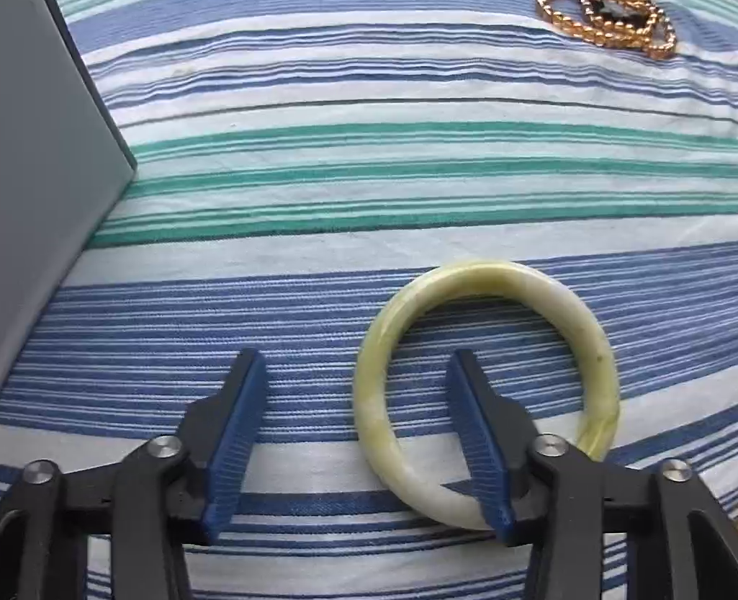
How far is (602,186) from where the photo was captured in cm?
15.2

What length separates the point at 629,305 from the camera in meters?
0.133

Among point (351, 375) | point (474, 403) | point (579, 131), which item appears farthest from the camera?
point (579, 131)

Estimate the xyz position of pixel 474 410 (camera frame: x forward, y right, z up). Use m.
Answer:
(0.095, 0.023, -0.025)

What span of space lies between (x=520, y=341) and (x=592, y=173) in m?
0.079

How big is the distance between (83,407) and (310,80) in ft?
0.502

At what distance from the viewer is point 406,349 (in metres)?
0.128

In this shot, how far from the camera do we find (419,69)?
174 mm

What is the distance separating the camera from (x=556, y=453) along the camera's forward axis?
79 mm

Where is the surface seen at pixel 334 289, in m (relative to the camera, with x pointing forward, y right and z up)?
(0.134, -0.010, 0.003)

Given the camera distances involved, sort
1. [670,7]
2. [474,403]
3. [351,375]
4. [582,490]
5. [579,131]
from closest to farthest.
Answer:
[582,490] → [474,403] → [351,375] → [579,131] → [670,7]

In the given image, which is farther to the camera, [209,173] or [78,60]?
[209,173]

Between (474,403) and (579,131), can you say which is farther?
(579,131)

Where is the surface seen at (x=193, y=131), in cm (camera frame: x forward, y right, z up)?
(15.9, -7.0, 6.6)

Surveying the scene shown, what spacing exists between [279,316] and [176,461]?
0.203 ft

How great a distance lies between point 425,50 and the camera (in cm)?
18.0

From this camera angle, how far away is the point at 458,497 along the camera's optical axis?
0.105 m

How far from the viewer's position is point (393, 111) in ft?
0.536

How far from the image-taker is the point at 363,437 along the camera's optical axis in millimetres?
113

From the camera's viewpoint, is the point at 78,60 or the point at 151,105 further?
the point at 151,105

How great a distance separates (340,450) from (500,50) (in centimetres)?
18.5

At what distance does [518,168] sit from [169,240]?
0.418 feet

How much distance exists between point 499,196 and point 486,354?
0.188 feet
